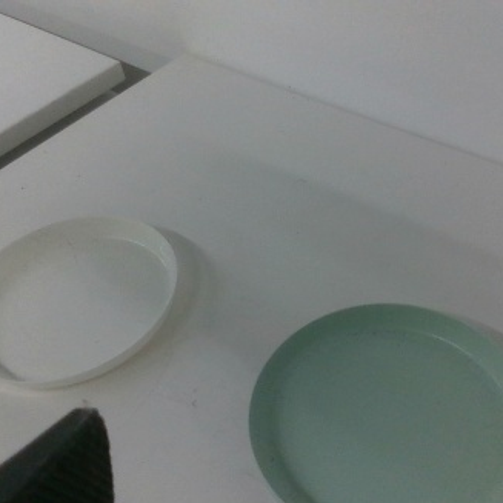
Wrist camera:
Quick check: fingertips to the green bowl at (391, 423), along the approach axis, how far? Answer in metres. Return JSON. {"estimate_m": 0.313}
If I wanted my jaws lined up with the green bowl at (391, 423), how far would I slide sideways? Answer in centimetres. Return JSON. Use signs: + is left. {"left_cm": -6.5}
